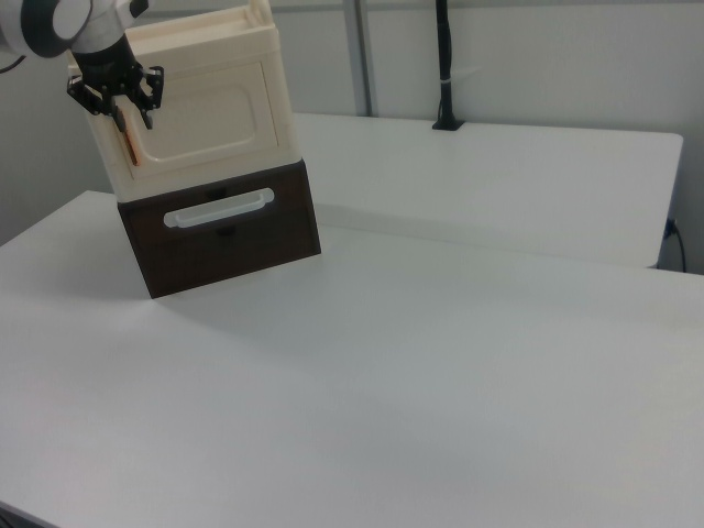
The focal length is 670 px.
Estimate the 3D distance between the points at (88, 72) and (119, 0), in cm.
10.7
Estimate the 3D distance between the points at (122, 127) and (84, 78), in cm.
10.3
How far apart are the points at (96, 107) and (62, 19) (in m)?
0.254
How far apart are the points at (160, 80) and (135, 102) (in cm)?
5.5
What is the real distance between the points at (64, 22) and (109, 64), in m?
0.148
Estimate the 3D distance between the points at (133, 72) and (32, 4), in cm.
23.0
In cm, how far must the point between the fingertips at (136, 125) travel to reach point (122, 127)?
2.3
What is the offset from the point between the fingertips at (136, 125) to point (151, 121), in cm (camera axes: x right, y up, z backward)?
2.6, 0.4, 1.4
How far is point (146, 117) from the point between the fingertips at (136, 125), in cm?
3.6
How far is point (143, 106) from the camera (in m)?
0.997
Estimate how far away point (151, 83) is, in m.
0.967
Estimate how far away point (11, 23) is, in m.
0.720
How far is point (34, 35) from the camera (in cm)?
73.0
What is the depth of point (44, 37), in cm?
73.8
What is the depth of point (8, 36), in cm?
73.3
